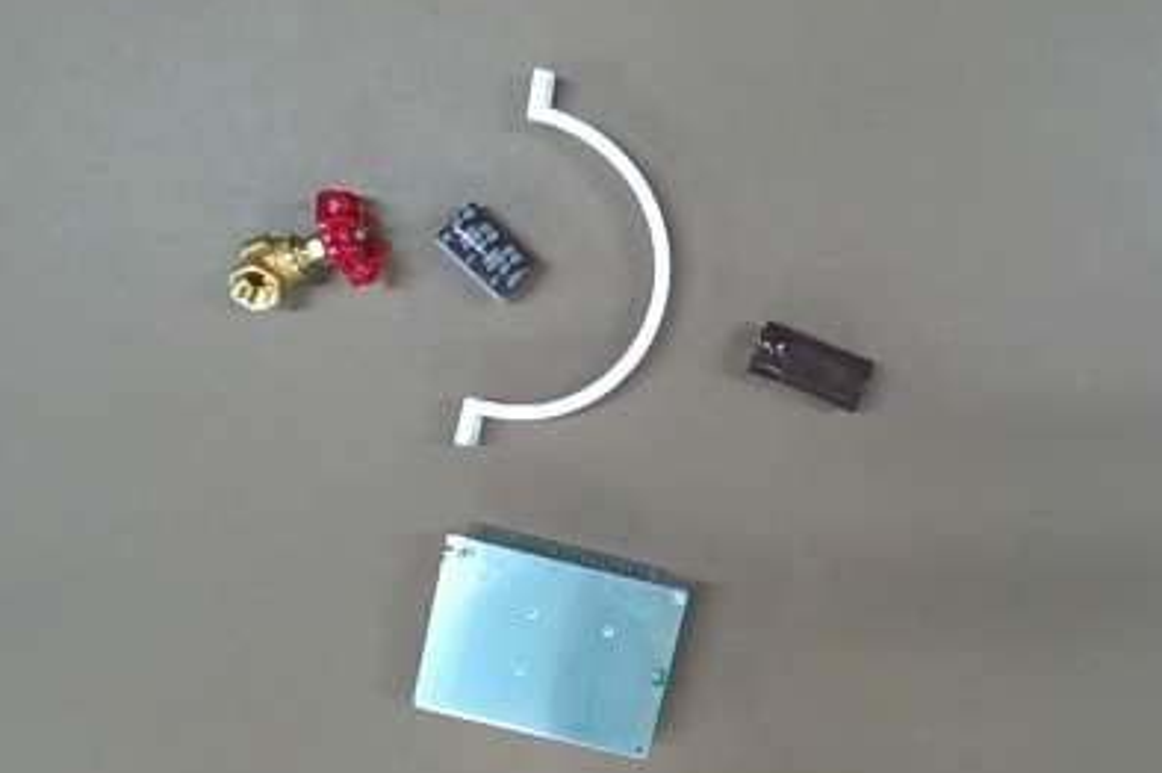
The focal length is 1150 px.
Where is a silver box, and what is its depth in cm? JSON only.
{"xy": [547, 632], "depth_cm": 60.8}
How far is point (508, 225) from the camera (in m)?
0.610
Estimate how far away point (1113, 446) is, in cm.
63.0
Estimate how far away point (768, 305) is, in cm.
61.7
